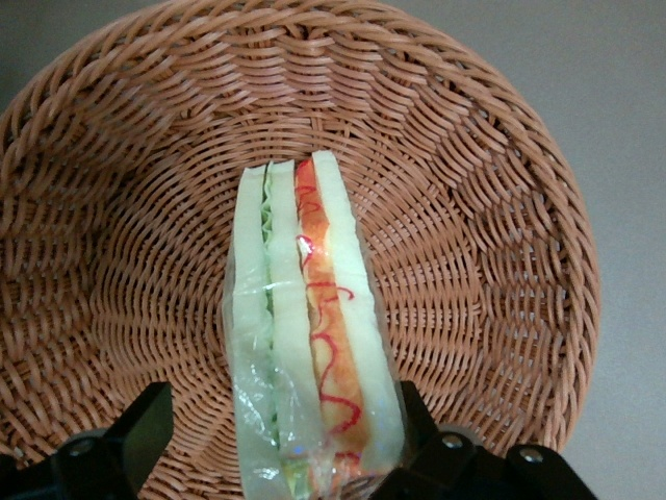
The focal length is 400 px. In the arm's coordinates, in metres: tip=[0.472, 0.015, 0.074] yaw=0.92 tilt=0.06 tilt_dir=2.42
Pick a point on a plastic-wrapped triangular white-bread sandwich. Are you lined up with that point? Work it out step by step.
Plastic-wrapped triangular white-bread sandwich: at (312, 333)
Going straight down, the gripper lands at: (305, 384)
Offset right in the image ≈ 0.004 m
Offset up in the image ≈ 0.029 m
Image right, in the arm's axes = (cos(yaw), sin(yaw)) = (cos(0.92), sin(0.92)) = (0.606, 0.796)
Image up, in the arm's axes = (-sin(yaw), cos(yaw)) = (-0.796, 0.606)
Move = offset right × image right + offset up × image up = 0.004 × (0.606, 0.796) + 0.029 × (-0.796, 0.606) = (-0.021, 0.021) m
Goal = tip + move = (0.472, 0.015) + (-0.021, 0.021) = (0.451, 0.036) m
Length of the move = √((-0.021)² + 0.021²) = 0.030 m
Lined up (within 0.02 m)? 0.030 ≥ 0.02, so no
